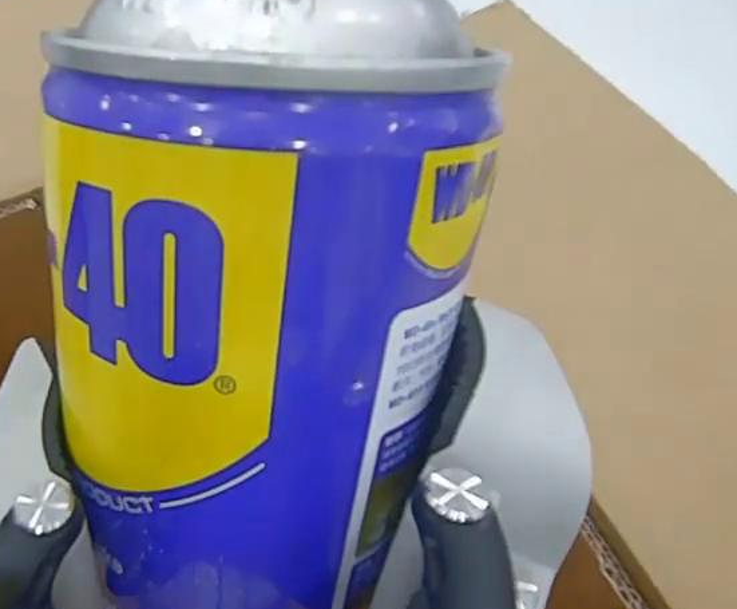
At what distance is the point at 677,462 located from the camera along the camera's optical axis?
0.785 feet

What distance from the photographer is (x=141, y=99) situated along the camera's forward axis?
67mm

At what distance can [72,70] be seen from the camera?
0.071 m

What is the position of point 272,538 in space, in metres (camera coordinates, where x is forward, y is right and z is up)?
(0.088, -0.014, -0.033)

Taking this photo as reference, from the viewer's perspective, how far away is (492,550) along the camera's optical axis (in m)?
0.081

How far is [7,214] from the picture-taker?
281 mm

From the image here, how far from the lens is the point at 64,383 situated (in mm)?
89

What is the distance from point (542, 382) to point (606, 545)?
15.2cm

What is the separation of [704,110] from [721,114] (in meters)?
0.039

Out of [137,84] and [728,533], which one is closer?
[137,84]

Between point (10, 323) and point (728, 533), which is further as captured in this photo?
point (10, 323)

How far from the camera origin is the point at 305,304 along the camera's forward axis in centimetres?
7.5

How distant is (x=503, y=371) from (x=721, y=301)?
209 mm

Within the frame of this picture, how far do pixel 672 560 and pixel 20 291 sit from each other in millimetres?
321

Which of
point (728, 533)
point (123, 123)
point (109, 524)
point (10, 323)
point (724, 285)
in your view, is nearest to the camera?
point (123, 123)

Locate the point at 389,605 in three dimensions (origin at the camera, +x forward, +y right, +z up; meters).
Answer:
(0.095, 0.003, -0.045)

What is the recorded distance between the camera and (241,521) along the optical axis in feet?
0.281

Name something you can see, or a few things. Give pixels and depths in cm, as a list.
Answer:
- can [268,252]: 7.2 cm
- box [729,360]: 26.2 cm
